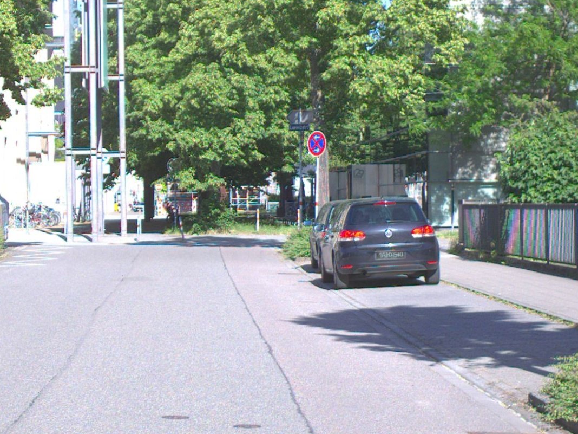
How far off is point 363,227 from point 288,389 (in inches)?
626

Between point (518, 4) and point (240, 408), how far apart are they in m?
57.7

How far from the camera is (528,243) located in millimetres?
36867

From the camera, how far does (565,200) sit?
3638cm

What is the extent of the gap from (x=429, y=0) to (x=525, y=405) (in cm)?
3038

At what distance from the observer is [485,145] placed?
69397mm

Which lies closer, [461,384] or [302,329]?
[461,384]

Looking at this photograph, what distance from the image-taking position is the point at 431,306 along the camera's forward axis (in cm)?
2456

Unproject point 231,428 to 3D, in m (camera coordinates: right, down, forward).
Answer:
(-0.37, 1.37, 12.12)

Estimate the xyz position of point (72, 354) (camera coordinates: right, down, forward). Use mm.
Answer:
(-2029, 1275, 17296)

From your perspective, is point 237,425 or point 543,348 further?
point 543,348

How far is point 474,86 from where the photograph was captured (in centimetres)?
6468

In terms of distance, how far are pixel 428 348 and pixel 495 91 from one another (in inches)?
1807

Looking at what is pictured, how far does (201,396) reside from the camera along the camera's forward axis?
1401 cm

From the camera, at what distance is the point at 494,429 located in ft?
39.9

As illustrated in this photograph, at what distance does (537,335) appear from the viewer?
1942 cm

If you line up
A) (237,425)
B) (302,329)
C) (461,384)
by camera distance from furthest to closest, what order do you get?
(302,329) → (461,384) → (237,425)

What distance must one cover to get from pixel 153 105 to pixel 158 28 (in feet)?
17.5

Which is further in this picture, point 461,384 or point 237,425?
point 461,384

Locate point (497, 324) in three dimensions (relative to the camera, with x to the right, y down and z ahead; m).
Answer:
(2.37, 1.21, 21.15)

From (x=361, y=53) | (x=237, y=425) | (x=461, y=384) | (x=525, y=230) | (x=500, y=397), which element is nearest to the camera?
(x=237, y=425)

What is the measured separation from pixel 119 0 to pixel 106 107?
1156cm

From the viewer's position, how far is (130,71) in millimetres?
67453
